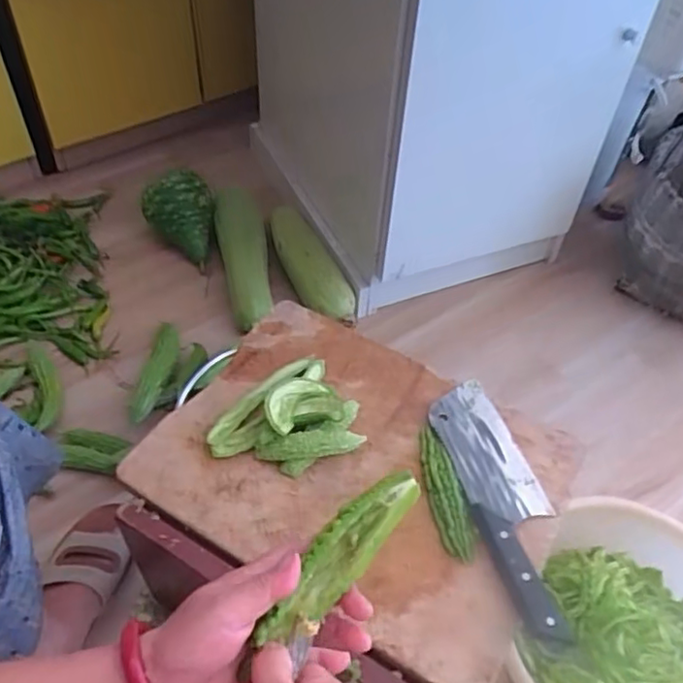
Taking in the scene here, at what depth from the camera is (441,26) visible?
2.352ft

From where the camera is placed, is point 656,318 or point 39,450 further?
point 656,318

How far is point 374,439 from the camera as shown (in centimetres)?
67.0

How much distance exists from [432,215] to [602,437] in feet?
1.373

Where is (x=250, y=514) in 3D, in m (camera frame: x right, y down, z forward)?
(-0.085, 0.163, 0.601)

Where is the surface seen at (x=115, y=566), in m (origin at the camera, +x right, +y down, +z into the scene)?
(-0.262, 0.261, 0.741)

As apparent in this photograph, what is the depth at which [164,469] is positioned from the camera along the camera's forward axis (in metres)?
0.627

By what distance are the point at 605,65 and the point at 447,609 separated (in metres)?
0.779

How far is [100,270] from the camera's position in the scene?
1119mm

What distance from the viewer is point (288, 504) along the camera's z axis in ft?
1.993

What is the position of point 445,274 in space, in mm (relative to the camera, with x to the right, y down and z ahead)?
(173, -112, 1057)

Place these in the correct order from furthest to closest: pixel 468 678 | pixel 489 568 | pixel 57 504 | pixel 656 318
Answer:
pixel 656 318 → pixel 57 504 → pixel 489 568 → pixel 468 678

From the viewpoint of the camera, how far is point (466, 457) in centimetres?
65.3

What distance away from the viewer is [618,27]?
2.853 ft

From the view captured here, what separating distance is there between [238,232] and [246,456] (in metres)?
0.569

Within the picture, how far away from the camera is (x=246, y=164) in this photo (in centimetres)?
126.9

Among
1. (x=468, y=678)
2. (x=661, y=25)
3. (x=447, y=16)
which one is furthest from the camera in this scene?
(x=661, y=25)

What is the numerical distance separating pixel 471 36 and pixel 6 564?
743 mm

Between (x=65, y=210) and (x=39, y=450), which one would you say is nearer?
(x=39, y=450)

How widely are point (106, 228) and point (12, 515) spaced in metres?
0.798

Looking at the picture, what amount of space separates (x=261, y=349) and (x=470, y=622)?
14.00 inches

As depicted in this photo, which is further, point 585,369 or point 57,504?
point 585,369

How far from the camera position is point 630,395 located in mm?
1003
